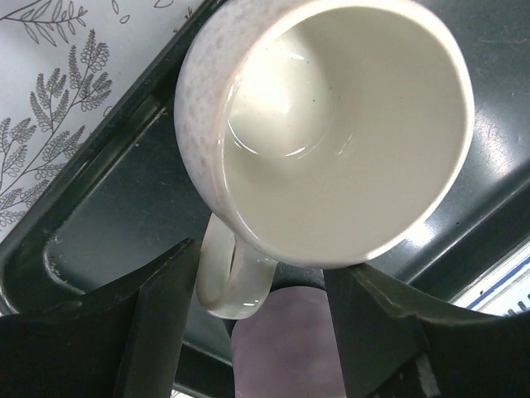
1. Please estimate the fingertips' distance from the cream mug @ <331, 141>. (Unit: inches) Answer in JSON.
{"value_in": 2.2}
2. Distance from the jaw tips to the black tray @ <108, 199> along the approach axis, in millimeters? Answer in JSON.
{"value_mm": 27}
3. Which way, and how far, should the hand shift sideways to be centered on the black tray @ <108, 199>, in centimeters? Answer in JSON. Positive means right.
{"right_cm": -7.8}
